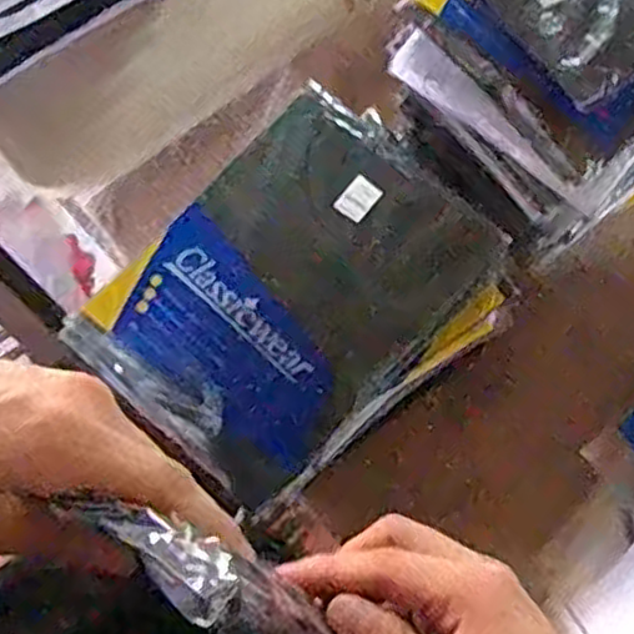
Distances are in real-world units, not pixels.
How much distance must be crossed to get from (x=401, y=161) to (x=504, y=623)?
46.3 cm

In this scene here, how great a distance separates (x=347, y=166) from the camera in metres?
0.68

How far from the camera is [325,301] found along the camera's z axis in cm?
66.6

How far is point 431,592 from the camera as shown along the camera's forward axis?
0.30 meters

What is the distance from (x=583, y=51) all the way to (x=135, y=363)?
43.2 cm

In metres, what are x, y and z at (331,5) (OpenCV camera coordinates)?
(0.015, -0.342, 0.874)

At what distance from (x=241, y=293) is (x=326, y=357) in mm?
84

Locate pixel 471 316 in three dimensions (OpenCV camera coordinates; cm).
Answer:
(13.0, -0.2, 68.6)

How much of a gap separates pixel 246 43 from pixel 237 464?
0.45m

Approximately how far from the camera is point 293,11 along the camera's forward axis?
2.821ft

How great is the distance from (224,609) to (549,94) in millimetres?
486

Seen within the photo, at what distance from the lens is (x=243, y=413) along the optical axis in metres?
0.67

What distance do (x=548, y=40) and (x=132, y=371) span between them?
421mm

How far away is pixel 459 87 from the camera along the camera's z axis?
2.232 ft

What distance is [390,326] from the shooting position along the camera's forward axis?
0.66 meters

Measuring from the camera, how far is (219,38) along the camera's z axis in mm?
856

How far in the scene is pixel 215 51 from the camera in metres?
0.86

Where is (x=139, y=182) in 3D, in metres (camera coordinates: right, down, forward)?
(-0.201, -0.158, 0.972)
